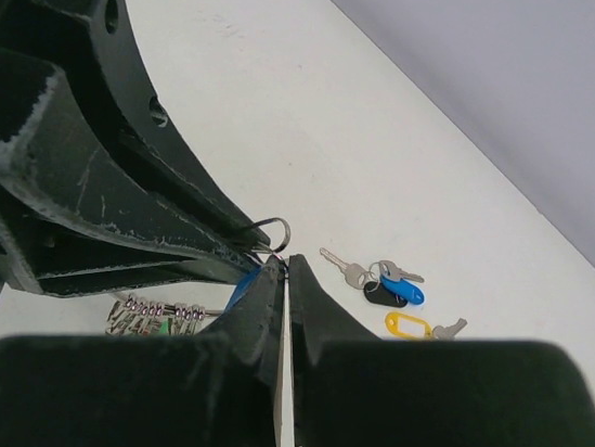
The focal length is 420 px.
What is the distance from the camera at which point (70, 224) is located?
8.9cm

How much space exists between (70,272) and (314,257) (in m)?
0.275

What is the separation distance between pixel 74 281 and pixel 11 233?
51 millimetres

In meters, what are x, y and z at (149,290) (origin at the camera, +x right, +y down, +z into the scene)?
(-0.109, 0.049, 0.310)

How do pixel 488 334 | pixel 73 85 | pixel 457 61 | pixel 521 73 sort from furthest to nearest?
pixel 457 61 → pixel 521 73 → pixel 488 334 → pixel 73 85

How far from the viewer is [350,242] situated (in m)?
0.416

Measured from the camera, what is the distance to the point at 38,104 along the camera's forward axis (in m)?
0.068

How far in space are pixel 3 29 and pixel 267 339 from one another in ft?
0.238

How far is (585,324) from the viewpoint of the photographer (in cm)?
50.5

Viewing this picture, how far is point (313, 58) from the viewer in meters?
0.555

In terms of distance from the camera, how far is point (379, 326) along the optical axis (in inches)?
14.98

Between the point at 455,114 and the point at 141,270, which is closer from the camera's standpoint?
the point at 141,270

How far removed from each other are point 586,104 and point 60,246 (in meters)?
0.606

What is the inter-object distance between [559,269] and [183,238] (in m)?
0.558

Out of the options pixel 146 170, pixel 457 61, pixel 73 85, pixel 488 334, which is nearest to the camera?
pixel 73 85

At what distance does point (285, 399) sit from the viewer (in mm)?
78

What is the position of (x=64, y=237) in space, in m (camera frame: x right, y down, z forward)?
(-0.072, 0.004, 0.128)

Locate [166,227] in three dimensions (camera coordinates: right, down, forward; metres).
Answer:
(-0.037, 0.001, 0.119)

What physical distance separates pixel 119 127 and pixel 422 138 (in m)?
0.510

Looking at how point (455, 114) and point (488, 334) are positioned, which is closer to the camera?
point (488, 334)

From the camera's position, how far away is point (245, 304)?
0.321 ft

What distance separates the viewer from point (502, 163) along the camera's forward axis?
621 mm

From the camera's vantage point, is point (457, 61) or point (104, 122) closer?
point (104, 122)
